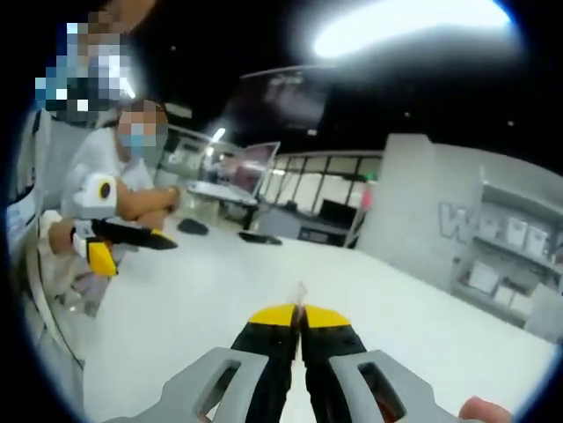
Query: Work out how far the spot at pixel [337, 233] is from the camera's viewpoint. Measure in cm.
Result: Roughly 316.0 cm.
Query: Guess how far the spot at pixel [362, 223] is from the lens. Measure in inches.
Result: Roughly 145.3 in.
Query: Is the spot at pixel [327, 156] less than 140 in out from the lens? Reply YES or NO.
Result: NO.
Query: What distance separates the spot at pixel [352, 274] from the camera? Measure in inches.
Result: Roughly 25.9 in.
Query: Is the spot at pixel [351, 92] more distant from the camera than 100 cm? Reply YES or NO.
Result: YES.
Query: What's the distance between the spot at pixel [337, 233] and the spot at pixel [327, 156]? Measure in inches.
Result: Roughly 108.5 in.
